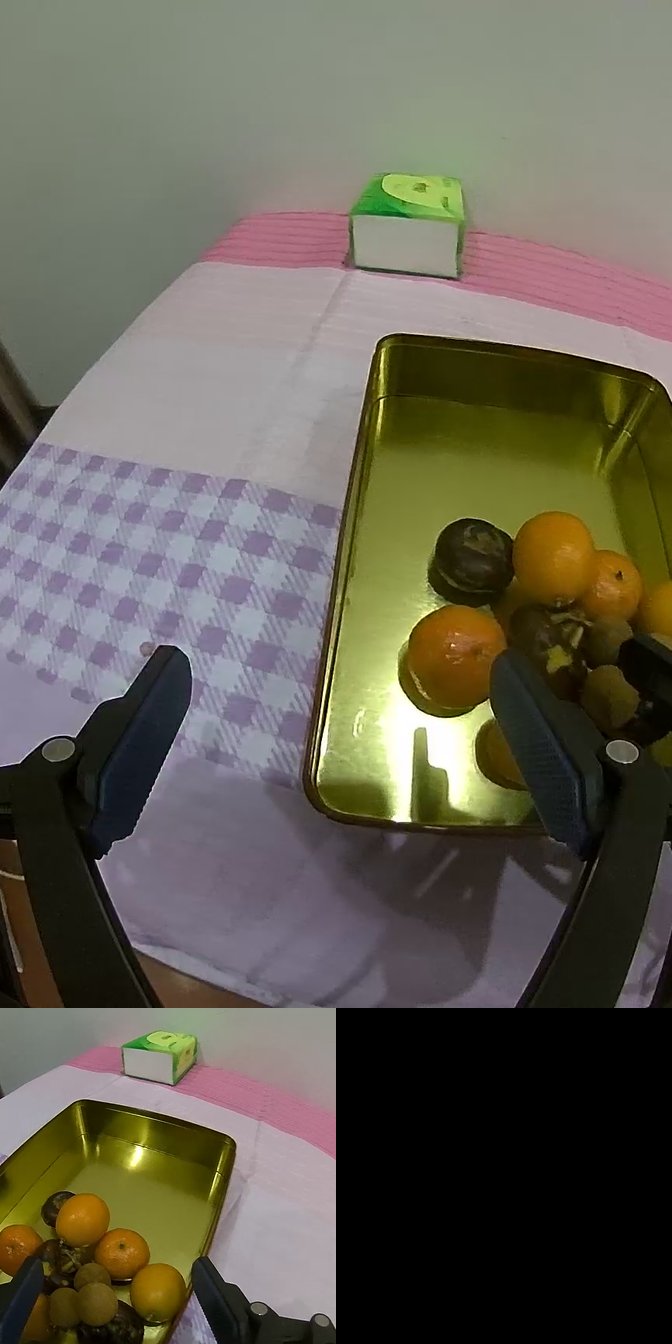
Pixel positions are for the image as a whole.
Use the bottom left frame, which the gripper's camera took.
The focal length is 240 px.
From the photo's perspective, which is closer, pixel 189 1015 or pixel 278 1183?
pixel 278 1183

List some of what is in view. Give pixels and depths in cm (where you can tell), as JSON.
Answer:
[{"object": "gold metal tray", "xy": [220, 1181]}, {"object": "orange", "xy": [157, 1291], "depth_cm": 13.1}]

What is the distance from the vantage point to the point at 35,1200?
20.5cm

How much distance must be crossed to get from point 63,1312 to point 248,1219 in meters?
0.172

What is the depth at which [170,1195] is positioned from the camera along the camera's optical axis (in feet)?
0.734

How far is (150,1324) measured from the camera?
14.5cm

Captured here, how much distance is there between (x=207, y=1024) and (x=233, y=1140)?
0.319m

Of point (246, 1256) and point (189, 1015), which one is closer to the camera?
point (246, 1256)

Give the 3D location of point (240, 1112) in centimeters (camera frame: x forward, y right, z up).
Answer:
(34.2, 11.0, 9.3)

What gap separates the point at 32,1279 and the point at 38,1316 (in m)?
0.057

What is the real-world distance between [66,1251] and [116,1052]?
0.487 metres

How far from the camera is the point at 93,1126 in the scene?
0.266 metres

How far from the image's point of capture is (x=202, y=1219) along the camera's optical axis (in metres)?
0.209

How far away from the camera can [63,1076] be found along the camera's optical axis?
1.317ft

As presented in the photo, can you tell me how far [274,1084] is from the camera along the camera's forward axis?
41.5 centimetres

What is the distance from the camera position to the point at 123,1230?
0.541 feet

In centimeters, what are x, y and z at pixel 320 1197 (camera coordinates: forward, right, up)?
(24.4, 18.3, -2.0)

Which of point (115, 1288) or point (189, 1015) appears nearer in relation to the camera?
point (115, 1288)
